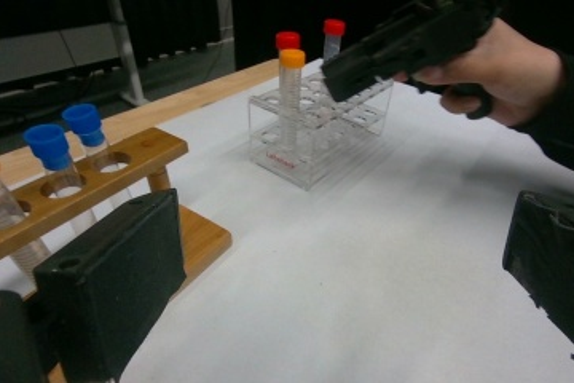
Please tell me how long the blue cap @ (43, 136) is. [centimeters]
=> Approx. 2.3 cm.
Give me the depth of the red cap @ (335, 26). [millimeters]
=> Approx. 360 mm.
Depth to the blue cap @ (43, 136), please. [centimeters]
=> Approx. 16.9 cm.
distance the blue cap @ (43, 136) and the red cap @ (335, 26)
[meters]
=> Approx. 0.287 m.
